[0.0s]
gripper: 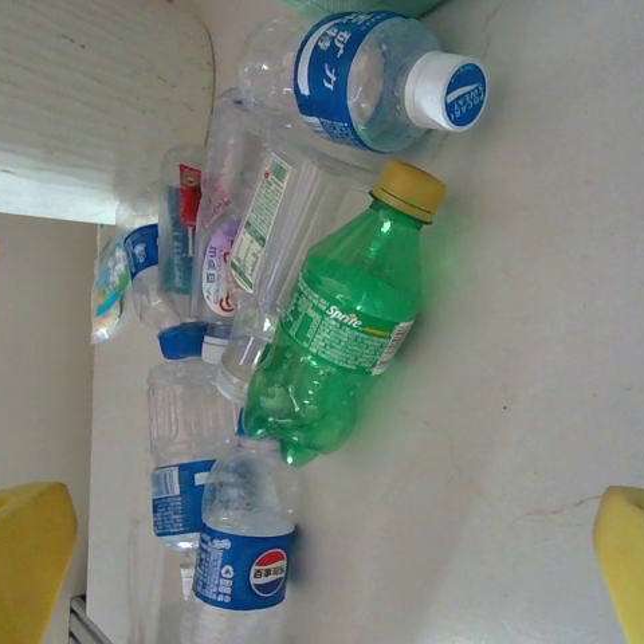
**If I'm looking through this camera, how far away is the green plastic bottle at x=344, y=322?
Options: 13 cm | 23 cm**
23 cm

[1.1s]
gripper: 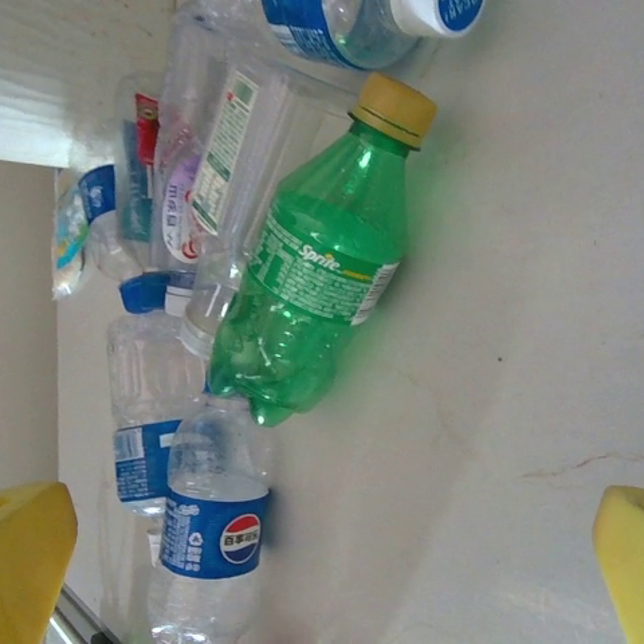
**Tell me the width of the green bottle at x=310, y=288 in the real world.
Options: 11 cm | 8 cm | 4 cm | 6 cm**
6 cm

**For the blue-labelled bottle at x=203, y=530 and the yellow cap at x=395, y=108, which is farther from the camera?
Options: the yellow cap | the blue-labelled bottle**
the blue-labelled bottle

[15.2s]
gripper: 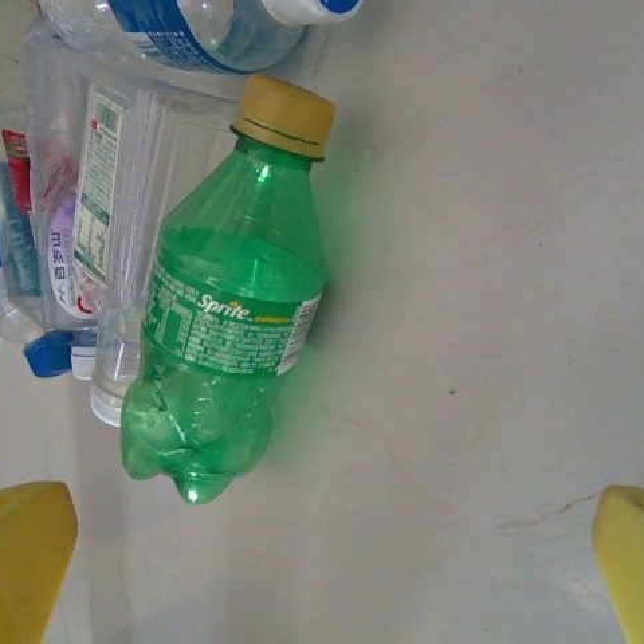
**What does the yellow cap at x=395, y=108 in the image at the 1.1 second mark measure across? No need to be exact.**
2 cm.

